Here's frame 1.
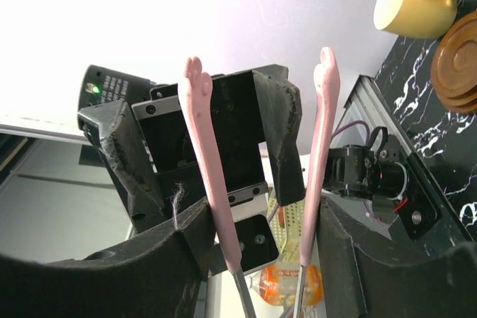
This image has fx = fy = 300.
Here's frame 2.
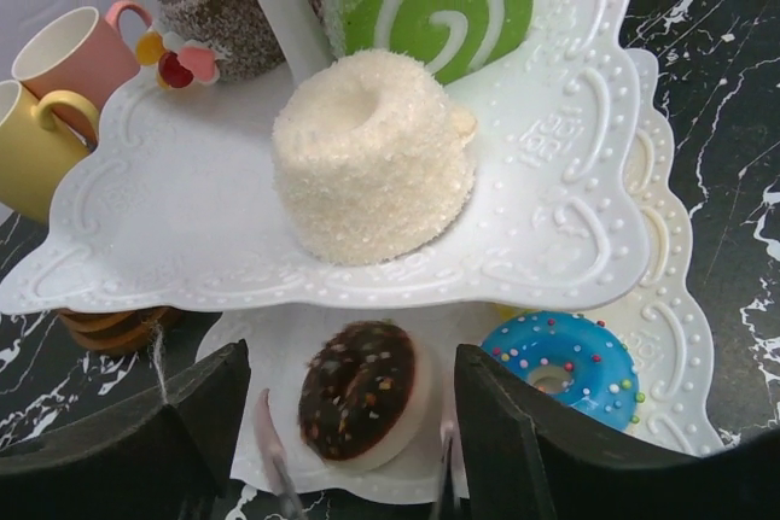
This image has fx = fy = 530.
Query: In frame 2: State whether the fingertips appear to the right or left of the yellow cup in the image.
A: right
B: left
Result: A
